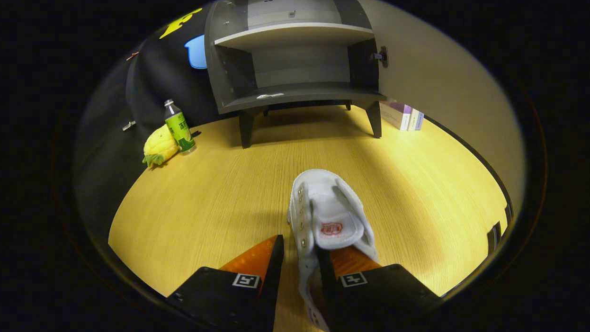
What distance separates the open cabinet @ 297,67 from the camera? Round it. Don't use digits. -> forty-three centimetres
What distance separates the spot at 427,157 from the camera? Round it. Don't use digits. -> twenty-five centimetres
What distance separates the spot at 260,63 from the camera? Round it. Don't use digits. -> forty-one centimetres
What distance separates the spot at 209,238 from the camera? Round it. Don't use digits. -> seventeen centimetres
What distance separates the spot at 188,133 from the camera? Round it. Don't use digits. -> thirty-seven centimetres
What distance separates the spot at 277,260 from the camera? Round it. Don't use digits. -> nine centimetres
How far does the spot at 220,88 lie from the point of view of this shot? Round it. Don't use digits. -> twenty-five centimetres
